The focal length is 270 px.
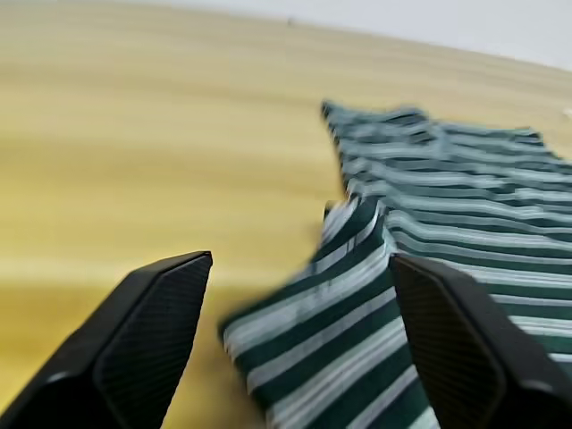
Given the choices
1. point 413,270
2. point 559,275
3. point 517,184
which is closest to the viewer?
point 413,270

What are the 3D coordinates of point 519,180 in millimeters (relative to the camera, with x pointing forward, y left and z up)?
(273, -231, 53)

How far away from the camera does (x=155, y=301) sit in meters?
0.063

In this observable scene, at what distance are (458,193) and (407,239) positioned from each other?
90 millimetres

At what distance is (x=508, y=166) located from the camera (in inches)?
11.34

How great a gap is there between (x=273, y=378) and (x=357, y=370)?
0.132ft

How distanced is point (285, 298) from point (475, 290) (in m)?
0.096

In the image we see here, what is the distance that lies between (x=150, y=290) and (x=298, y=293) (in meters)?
0.095

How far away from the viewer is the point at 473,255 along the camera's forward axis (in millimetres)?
189

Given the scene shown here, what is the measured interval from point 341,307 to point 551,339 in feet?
0.407

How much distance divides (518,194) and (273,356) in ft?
0.882

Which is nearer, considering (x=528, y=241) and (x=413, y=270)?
(x=413, y=270)

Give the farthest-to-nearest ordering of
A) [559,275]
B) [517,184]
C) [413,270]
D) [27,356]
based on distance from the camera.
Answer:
[517,184] → [559,275] → [27,356] → [413,270]

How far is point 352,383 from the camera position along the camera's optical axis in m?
0.124

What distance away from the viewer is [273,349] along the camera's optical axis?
0.420ft

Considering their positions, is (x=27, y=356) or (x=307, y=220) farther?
(x=307, y=220)

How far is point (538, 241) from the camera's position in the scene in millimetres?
208

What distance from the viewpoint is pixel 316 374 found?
0.406 ft

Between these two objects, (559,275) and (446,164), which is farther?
(446,164)

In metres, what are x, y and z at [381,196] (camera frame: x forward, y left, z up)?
(0.215, -0.072, 0.029)

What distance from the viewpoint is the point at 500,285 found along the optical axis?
6.81 inches

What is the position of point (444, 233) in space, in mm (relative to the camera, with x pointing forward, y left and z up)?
(199, -113, -1)

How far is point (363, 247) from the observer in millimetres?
166
